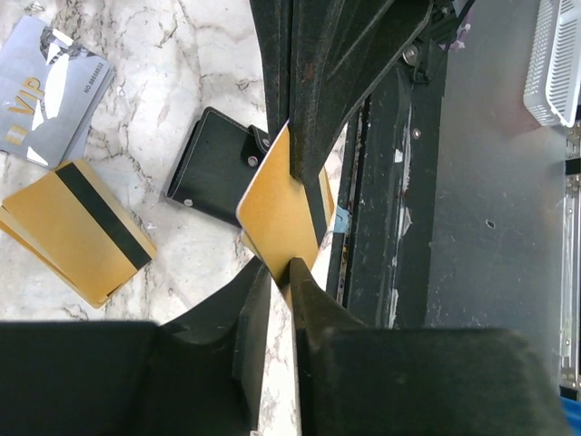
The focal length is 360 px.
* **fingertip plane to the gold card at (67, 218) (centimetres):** 7.1
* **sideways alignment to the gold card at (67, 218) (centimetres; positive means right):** -14.3
